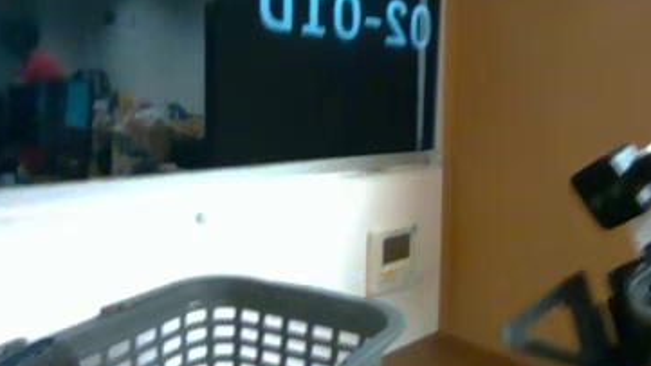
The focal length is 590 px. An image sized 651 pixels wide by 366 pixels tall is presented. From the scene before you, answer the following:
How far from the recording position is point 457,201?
4.026 ft

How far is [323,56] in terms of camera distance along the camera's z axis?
99.7 centimetres

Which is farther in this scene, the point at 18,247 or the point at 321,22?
the point at 321,22

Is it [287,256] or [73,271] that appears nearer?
[73,271]

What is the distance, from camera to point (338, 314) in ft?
2.286

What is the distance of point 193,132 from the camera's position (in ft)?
2.857

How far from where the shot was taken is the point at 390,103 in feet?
3.653

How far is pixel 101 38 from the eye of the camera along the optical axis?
2.544 ft

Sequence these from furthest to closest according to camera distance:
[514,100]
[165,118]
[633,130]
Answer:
[514,100]
[633,130]
[165,118]

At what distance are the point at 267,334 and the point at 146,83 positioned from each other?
364 millimetres

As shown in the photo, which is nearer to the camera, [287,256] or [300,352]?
[300,352]

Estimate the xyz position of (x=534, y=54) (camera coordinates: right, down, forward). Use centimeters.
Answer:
(39.3, -24.1, 104.8)

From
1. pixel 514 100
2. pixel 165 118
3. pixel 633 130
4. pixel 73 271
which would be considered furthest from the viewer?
pixel 514 100

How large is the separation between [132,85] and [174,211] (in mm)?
175

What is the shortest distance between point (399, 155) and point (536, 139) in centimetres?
26.7

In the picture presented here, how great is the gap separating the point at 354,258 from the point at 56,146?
1.716 ft

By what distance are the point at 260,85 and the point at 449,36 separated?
1.570ft

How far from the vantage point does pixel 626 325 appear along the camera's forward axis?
1.124 feet

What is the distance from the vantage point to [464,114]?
46.84 inches

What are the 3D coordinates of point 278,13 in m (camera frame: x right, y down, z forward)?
(-0.070, -0.266, 0.933)

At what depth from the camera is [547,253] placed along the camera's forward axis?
1074 mm

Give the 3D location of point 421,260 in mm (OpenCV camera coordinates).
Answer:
(201, 161, 1210)

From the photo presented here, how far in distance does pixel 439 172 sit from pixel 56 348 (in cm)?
115.7
